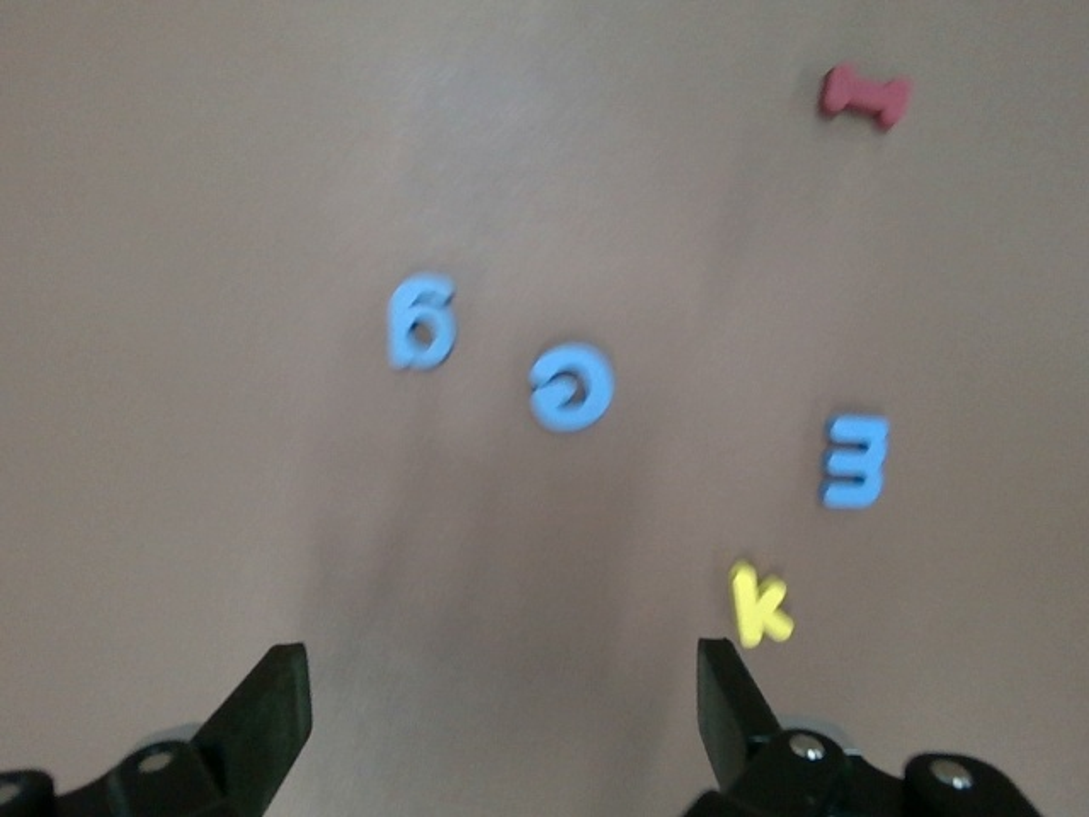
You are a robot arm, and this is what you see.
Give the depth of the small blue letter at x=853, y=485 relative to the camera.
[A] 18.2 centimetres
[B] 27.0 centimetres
[B] 27.0 centimetres
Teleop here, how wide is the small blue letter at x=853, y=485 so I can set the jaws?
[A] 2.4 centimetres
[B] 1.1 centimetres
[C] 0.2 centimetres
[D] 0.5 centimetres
[A] 2.4 centimetres
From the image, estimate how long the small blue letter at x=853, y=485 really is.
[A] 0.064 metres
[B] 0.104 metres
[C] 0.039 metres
[C] 0.039 metres
